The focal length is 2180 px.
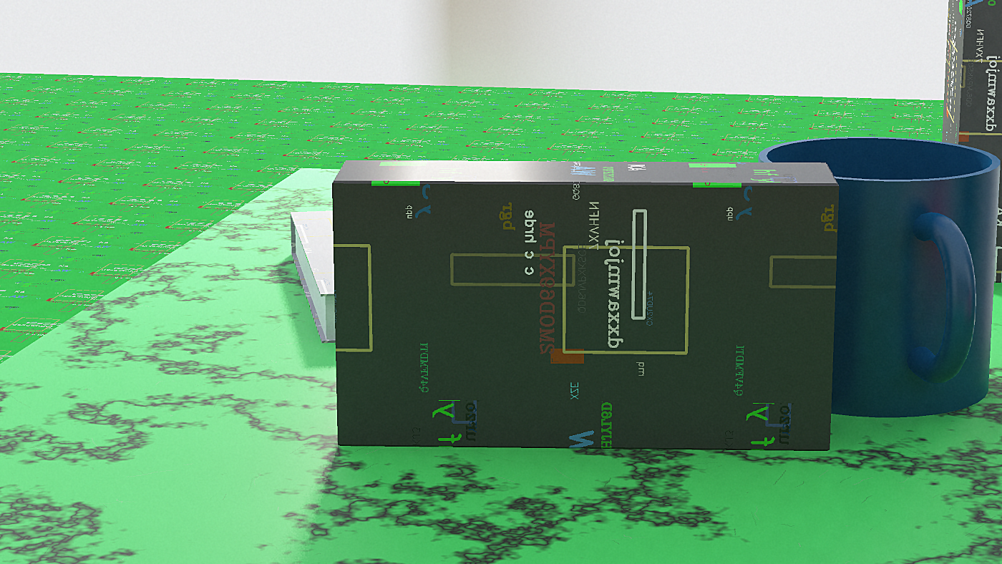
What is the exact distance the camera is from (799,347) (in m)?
0.753

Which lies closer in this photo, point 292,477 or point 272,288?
point 292,477

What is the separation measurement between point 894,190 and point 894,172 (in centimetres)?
8.6

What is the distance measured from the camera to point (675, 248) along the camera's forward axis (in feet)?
2.449

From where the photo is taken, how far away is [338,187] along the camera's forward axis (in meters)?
0.746

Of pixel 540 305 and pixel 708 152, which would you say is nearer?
pixel 540 305

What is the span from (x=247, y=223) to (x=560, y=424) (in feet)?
1.304

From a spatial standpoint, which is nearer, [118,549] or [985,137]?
[118,549]

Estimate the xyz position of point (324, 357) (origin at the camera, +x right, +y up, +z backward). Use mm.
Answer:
(-71, -30, -880)

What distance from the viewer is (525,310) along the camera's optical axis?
29.68 inches

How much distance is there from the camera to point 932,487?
0.726 m

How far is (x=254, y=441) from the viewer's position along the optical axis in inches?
30.51

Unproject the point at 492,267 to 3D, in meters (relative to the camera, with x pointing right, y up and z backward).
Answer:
(-0.003, 0.005, -0.751)

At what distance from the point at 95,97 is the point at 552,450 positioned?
4.817 meters

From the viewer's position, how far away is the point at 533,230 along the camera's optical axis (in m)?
0.747

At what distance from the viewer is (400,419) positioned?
0.765 meters

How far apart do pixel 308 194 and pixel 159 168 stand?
3.409 m

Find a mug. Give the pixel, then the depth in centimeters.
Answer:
(909,271), 78.7 centimeters
